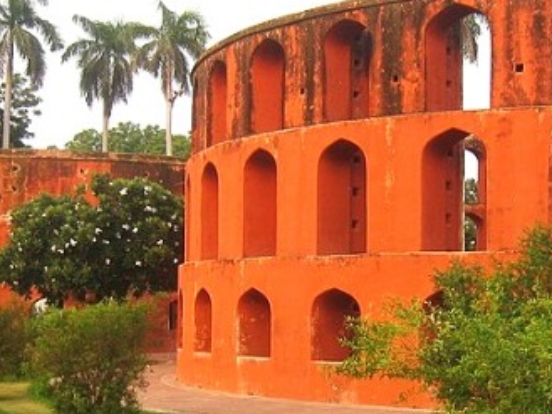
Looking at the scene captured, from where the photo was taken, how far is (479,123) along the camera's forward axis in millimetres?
14833

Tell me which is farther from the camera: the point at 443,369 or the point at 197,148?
the point at 197,148

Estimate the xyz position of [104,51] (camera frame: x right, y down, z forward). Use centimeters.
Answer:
(-547, -506, 3834)

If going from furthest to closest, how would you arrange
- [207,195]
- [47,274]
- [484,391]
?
1. [47,274]
2. [207,195]
3. [484,391]

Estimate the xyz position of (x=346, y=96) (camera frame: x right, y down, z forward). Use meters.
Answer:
(1.06, -1.66, 17.10)

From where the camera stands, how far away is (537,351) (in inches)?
167

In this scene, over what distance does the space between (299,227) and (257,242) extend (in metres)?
1.61

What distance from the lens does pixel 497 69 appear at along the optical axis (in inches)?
582

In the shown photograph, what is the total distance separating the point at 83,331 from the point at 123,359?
56 cm

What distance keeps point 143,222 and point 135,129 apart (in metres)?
26.3

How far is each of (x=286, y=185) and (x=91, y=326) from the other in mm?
4879

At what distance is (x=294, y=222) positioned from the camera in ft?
54.9

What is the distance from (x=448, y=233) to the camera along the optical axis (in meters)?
16.1

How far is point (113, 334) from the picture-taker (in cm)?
1291

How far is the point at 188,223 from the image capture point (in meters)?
20.9

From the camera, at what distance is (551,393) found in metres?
4.19

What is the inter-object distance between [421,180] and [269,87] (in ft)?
13.3

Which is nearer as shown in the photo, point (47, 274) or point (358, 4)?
point (358, 4)

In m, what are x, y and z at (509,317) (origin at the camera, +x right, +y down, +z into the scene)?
(1.08, 0.52, 5.22)

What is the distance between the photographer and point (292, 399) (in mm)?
16180

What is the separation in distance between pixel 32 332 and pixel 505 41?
731 cm

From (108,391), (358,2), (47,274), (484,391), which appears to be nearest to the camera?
(484,391)

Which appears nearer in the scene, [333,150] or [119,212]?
[333,150]
